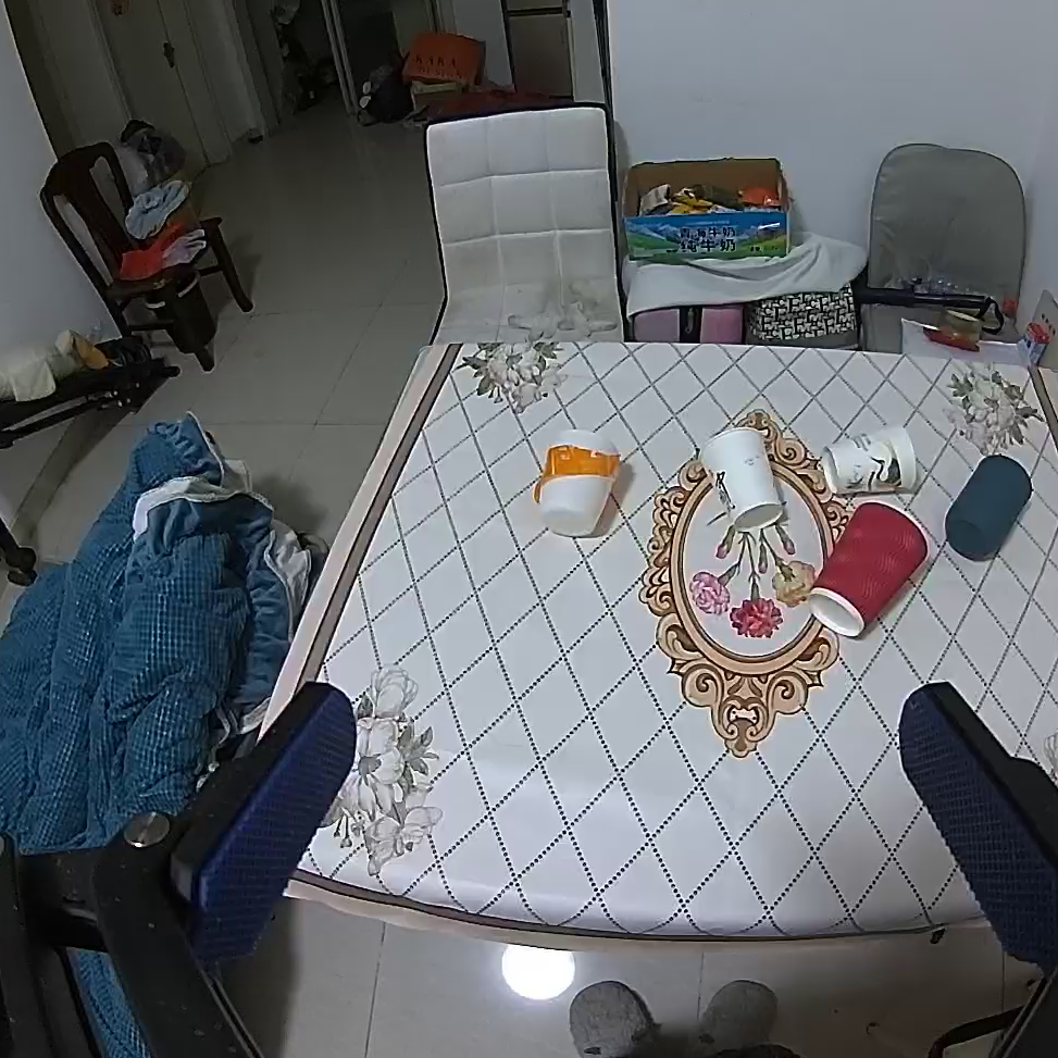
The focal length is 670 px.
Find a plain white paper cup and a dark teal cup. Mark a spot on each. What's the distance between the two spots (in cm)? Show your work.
Plain white paper cup: pixel (743, 477), depth ≈ 63.7 cm
Dark teal cup: pixel (987, 506), depth ≈ 58.8 cm
Difference in the image plane ≈ 24.6 cm
Depth difference = 63.7 - 58.8 = 4.9 cm
Total distance = sqrt(difference in the image plane^2 + depth difference^2) = sqrt(24.6^2 + 4.9^2) = 25.1 cm
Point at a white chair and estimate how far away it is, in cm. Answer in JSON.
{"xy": [523, 226], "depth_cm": 134.9}
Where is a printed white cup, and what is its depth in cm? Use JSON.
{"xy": [871, 458], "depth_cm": 64.0}
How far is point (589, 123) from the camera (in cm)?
121.0
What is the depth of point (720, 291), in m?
1.30
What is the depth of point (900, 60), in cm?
107.8
